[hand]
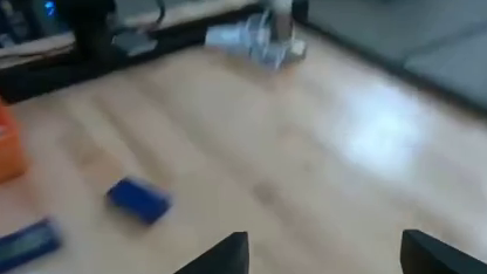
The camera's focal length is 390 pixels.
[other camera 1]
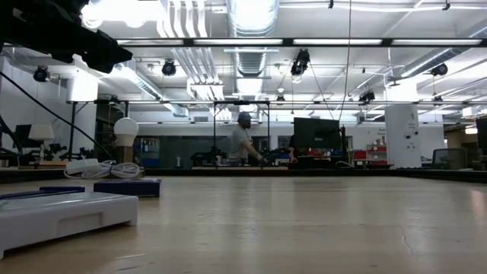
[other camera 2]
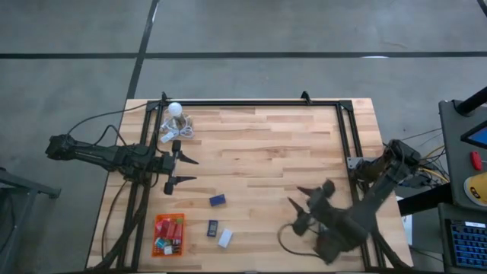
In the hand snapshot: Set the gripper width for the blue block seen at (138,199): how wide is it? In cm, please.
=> 3.9 cm
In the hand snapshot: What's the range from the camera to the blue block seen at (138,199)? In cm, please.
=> 39.9 cm
